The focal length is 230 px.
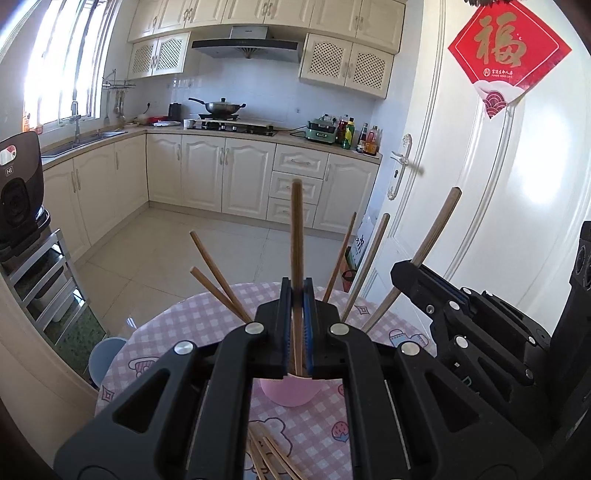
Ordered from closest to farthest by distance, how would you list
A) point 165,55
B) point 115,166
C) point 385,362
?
point 385,362 < point 115,166 < point 165,55

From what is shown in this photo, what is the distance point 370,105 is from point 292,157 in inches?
38.97

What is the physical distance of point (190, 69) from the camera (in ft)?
5.314

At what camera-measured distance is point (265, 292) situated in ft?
1.316

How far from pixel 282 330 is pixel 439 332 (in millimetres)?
74

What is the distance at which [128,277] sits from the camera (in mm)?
1135

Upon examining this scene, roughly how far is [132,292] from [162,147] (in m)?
1.234

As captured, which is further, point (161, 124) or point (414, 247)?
point (161, 124)

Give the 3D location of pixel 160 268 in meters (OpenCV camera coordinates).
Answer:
(-0.896, 0.267, 1.288)

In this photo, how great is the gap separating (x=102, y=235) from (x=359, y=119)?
244.5cm

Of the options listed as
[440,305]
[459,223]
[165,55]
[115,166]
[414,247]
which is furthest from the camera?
[165,55]

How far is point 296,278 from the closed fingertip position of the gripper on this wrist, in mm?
16

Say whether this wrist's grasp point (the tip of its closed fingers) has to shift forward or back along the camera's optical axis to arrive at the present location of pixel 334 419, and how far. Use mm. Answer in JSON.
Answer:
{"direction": "forward", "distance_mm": 82}

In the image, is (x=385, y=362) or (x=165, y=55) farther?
(x=165, y=55)

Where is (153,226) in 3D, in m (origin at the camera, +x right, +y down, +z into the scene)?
(-1.221, -0.009, 1.654)

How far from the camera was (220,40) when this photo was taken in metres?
1.280

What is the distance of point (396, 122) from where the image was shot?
4.680ft

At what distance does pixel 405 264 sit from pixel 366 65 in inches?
78.80

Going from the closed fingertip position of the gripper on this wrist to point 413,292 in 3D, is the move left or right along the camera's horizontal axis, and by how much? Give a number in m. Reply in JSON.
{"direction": "right", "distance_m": 0.067}

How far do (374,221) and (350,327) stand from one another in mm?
1213

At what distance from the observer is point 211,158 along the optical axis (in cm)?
168.5

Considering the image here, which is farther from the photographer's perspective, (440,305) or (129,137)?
(129,137)

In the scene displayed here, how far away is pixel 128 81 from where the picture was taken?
4.965 ft

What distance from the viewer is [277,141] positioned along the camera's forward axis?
161.7 cm

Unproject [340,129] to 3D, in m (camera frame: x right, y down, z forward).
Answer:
(0.383, -0.890, 1.908)

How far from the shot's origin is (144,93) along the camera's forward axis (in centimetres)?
181.3

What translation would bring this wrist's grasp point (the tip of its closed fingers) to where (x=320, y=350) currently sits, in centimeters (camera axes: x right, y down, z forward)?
(0.8, 0.7, -6.1)
